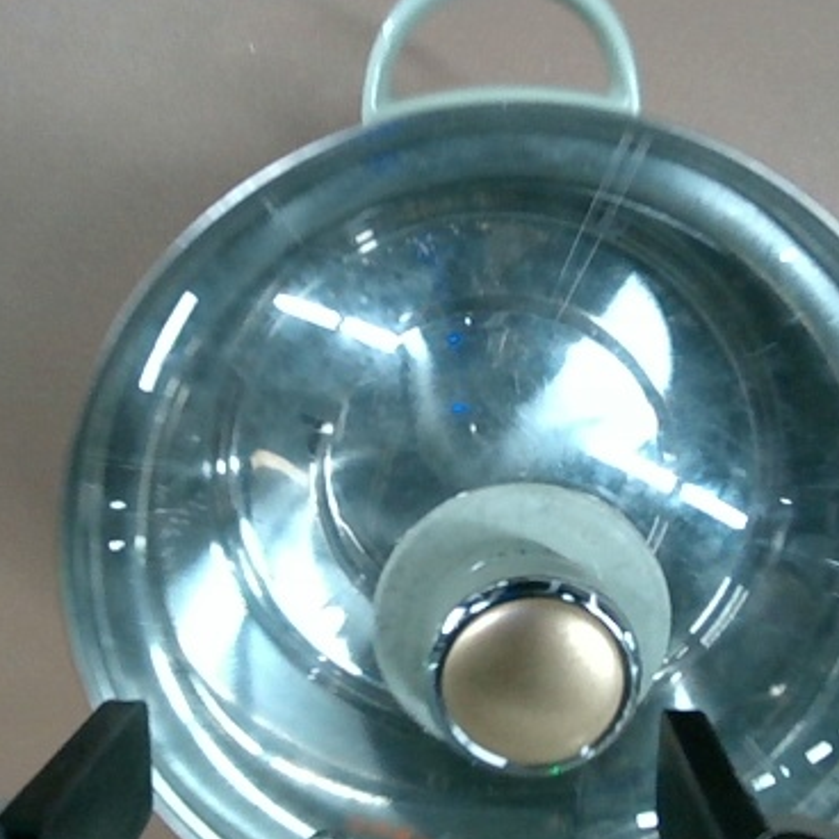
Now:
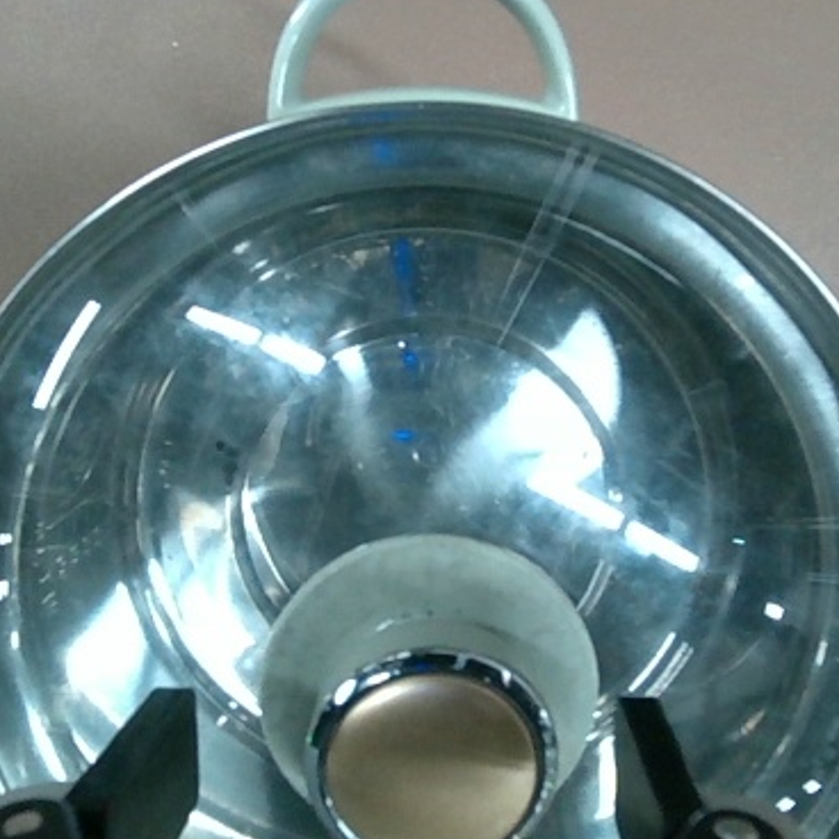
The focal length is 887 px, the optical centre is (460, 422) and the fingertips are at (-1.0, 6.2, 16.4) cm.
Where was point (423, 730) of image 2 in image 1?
[525, 646]
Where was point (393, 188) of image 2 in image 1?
[472, 178]
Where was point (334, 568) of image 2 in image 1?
[437, 514]
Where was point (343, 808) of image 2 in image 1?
[457, 713]
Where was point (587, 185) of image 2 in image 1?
[653, 172]
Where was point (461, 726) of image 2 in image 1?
[558, 642]
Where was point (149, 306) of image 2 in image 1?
[243, 295]
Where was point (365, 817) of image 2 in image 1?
[477, 722]
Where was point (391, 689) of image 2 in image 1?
[495, 613]
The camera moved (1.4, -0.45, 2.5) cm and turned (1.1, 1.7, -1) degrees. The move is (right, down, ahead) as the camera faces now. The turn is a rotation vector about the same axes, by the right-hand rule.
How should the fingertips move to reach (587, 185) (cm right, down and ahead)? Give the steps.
Same point in image 1: (653, 172)
Lens distortion: small
Without the rotation = (653, 172) rotated by (-1.1, -1.7, 1) degrees = (629, 195)
Parallax in x = 629 - 587 = 42 px
Pixels from centre = 629 - 460 = 169 px
Depth = (focal length * move right - pixels from centre * move ahead) / parallax = (887 * 1.4 - 169 * 2.5) / 42 = (1241.8 - 422.5) / 42 = 819.3 / 42 = 19.5 cm
Right of the camera = (x - centre x) * depth / focal length = (587 - 460) * 19.5 / 887 = 2.8 cm
Down from the camera = (y - centre y) * depth / focal length = (185 - 422) * 19.5 / 887 = -5.2 cm
From the fingertips = (right, down, depth) - fingertips = (2.8, -5.2, 19.5) - (-1.0, 6.2, 16.4) = (3.8, -11.4, 3.1) cm
Would closing now pinch that exact spot? no
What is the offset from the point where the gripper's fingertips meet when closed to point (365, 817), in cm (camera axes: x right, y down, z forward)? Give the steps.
Same point in image 1: (477, 722)
Lens distortion: small
Without the rotation = (477, 722) rotated by (-1.1, -1.7, 1) degrees = (445, 741)
Parallax in x = 445 - 365 = 80 px
Pixels from centre = 445 - 460 = -15 px
Depth = (focal length * move right - pixels from centre * move ahead) / parallax = (887 * 1.4 - (-15) * 2.5) / 80 = (1241.8 - (-37.5)) / 80 = 1279.3 / 80 = 16.0 cm
Right of the camera = (x - centre x) * depth / focal length = (365 - 460) * 16.0 / 887 = -1.7 cm
Down from the camera = (y - centre y) * depth / focal length = (817 - 422) * 16.0 / 887 = 7.1 cm
From the fingertips = (right, down, depth) - fingertips = (-1.7, 7.1, 16.0) - (-1.0, 6.2, 16.4) = (-0.7, 0.9, -0.4) cm
Would closing now pinch that exact spot? yes
